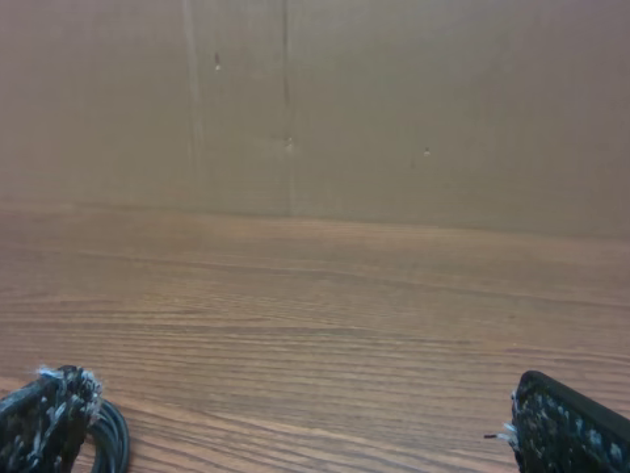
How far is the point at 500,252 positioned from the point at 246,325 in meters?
0.335

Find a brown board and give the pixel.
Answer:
(418,105)

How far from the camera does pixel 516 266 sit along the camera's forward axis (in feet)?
1.688

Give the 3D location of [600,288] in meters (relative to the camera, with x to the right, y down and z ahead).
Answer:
(0.313, 0.057, 0.468)

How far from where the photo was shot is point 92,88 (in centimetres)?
63.3

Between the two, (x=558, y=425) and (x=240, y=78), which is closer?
(x=558, y=425)

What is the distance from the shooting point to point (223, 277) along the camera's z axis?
49.7cm

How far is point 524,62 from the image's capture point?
0.517 metres

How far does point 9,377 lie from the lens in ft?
1.158

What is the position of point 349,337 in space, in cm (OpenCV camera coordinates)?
(3.2, 9.3, 39.8)

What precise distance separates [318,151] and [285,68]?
120 millimetres

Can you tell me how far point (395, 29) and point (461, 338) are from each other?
0.377 metres

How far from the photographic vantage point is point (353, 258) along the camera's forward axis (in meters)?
0.537

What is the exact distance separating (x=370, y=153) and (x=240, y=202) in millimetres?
215

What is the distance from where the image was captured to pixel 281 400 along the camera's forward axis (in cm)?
33.2

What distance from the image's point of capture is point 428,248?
0.556m

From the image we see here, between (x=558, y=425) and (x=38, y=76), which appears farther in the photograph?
(x=38, y=76)

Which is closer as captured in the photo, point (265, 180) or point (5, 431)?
point (5, 431)
